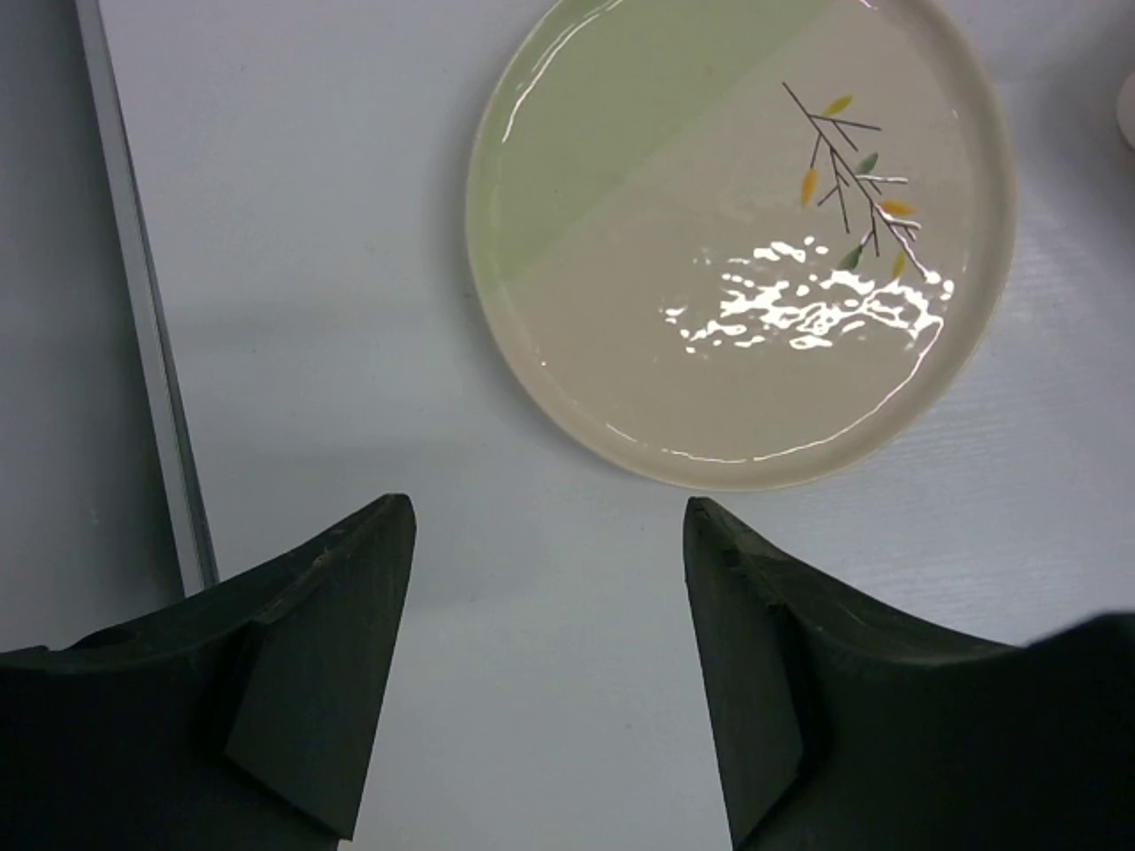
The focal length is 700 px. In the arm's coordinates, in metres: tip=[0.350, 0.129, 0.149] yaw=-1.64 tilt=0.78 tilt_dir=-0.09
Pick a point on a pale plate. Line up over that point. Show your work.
Pale plate: pixel (727, 320)
Where the gripper would land: (553, 438)
Gap right in the picture ≈ 0.070 m
Gap up in the picture ≈ 0.049 m
Picture right, in the arm's axes = (cos(yaw), sin(yaw)) = (cos(-1.64), sin(-1.64)) = (-0.069, -0.998)
Picture up, in the arm's axes = (-sin(yaw), cos(yaw)) = (0.998, -0.069)
Move = gap right × picture right + gap up × picture up = 0.070 × (-0.069, -0.998) + 0.049 × (0.998, -0.069) = (0.044, -0.073) m
New position = tip + move = (0.350, 0.129) + (0.044, -0.073) = (0.394, 0.056) m
Length of the move = √(0.044² + (-0.073)²) = 0.085 m
Lined up to begin with (within 0.02 m)? 0.085 ≥ 0.02, so no
